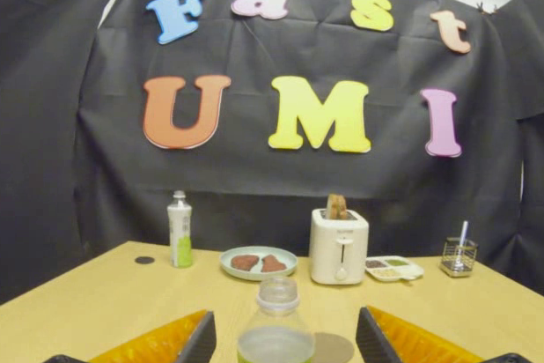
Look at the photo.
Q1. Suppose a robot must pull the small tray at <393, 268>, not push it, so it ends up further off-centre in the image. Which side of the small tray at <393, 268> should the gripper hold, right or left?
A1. right

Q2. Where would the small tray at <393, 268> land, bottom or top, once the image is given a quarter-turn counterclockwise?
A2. top

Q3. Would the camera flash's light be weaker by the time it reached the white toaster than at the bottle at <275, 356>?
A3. yes

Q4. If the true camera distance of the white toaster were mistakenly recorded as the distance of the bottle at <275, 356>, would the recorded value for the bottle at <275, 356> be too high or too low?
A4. too high

